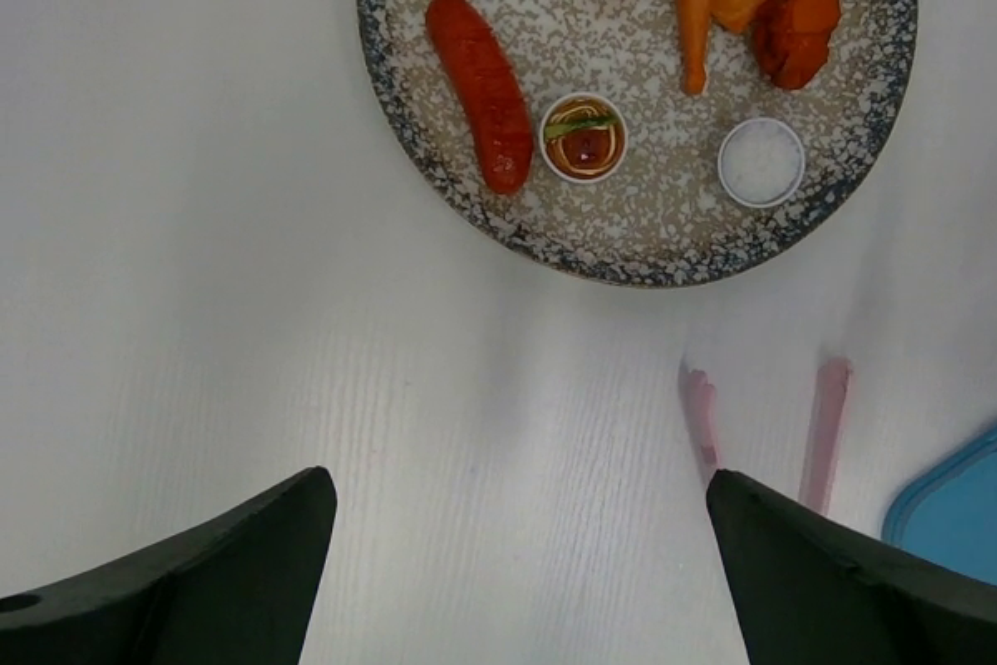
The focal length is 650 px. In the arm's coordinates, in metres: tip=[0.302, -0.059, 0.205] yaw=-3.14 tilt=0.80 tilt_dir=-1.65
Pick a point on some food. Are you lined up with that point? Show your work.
Food: pixel (477, 67)
Spot straight below the gripper: (499, 416)
Offset right in the picture ≈ -0.013 m
Offset up in the picture ≈ 0.163 m
Picture right, in the arm's axes = (cos(yaw), sin(yaw)) = (cos(-3.14), sin(-3.14)) = (-1.000, -0.002)
Picture up, in the arm's axes = (-sin(yaw), cos(yaw)) = (0.002, -1.000)
Move = offset right · picture right + offset up · picture up = -0.013 · (-1.000, -0.002) + 0.163 · (0.002, -1.000) = (0.013, -0.163) m
Goal = tip + move = (0.302, -0.059) + (0.013, -0.163) = (0.315, -0.222) m
Distance to move = √(0.013² + (-0.163)²) = 0.164 m
Lined up (within 0.02 m)? 0.164 ≥ 0.02, so no
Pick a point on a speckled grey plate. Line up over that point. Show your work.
Speckled grey plate: pixel (658, 225)
Spot straight below the gripper: (499, 416)
Offset right in the picture ≈ 0.080 m
Offset up in the picture ≈ 0.099 m
Picture right, in the arm's axes = (cos(yaw), sin(yaw)) = (cos(-3.14), sin(-3.14)) = (-1.000, -0.002)
Picture up, in the arm's axes = (-sin(yaw), cos(yaw)) = (0.002, -1.000)
Move = offset right · picture right + offset up · picture up = 0.080 · (-1.000, -0.002) + 0.099 · (0.002, -1.000) = (-0.080, -0.099) m
Goal = tip + move = (0.302, -0.059) + (-0.080, -0.099) = (0.222, -0.158) m
Distance to move = √((-0.080)² + (-0.099)²) = 0.127 m
Lined up before the move (within 0.02 m)? 0.127 ≥ 0.02, so no
